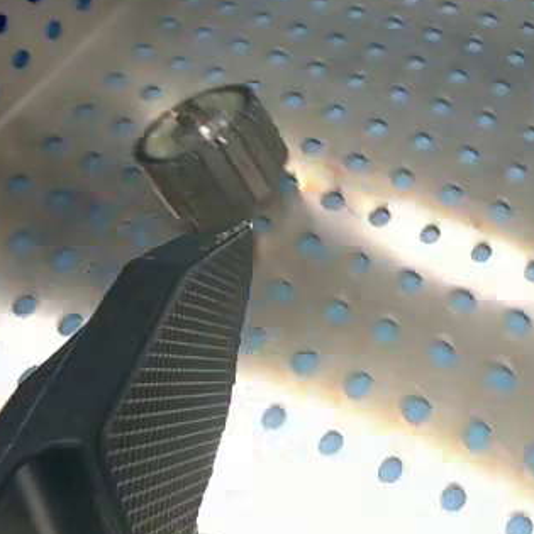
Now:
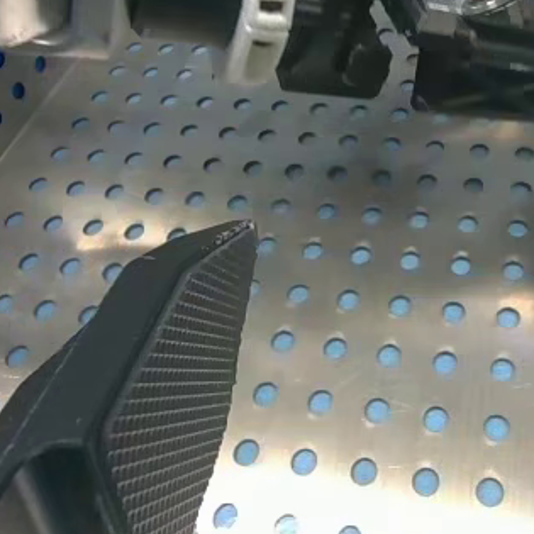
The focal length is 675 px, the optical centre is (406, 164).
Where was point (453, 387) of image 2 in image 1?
[503, 405]
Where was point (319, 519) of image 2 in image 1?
[336, 508]
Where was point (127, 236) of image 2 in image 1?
hidden
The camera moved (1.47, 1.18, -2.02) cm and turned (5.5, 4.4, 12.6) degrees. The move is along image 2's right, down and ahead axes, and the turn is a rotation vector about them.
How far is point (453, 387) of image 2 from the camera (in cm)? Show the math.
Match in image 1: (503, 405)
Lens distortion: small
With the camera's turn undone = (503, 405) rotated by (-5.5, -4.4, -12.6) degrees = (512, 455)
Shift in y = 455 - 387 = 68 px
Pixels from centre = 455 - 164 = 291 px
Depth = (focal length * move down - pixels from centre * move ahead) / shift = (675 * 1.18 - 291 * (-2.02)) / 68 = (796.5 - (-587.82)) / 68 = 1384.32 / 68 = 20.4 cm
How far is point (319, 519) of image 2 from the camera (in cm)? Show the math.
Match in image 1: (336, 508)
Lens distortion: small
With the camera's turn undone = (336, 508) rotated by (-5.5, -4.4, -12.6) degrees = (367, 610)
Shift in y = 610 - 519 = 91 px
Pixels from centre = 610 - 164 = 446 px
Depth = (focal length * move down - pixels from centre * move ahead) / shift = (675 * 1.18 - 446 * (-2.02)) / 91 = (796.5 - (-900.92)) / 91 = 1697.42 / 91 = 18.7 cm
